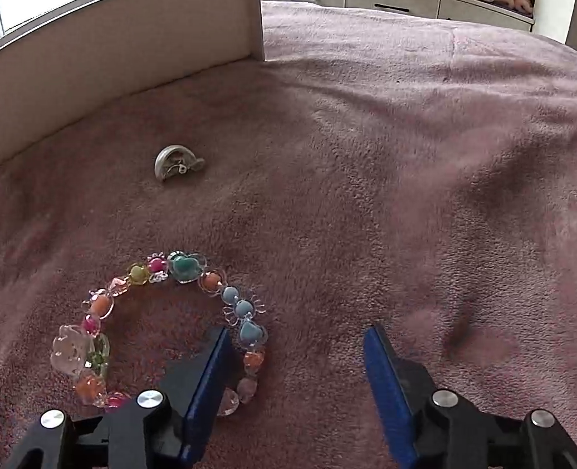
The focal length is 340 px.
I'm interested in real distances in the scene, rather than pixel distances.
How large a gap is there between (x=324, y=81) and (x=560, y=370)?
0.806ft

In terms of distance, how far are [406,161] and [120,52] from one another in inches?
9.48

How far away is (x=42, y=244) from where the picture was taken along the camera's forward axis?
0.154m

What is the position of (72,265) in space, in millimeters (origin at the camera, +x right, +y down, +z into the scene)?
(-106, 14, 143)

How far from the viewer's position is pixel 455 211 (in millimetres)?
148

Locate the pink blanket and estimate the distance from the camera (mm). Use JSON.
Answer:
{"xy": [410, 208], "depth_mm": 157}

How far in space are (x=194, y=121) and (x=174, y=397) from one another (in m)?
0.190

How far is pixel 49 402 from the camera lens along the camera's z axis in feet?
0.324

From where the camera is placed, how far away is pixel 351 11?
1.240 feet

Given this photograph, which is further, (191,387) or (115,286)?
(115,286)

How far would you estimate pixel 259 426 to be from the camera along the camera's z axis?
9.9 centimetres

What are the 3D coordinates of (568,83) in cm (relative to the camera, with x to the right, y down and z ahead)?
(23.4, -13.0, 19.4)

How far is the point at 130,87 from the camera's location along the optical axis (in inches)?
10.32

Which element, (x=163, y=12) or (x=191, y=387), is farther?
(x=163, y=12)

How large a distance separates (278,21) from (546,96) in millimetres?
314

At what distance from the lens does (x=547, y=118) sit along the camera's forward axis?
0.164 meters

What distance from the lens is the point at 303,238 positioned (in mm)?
150
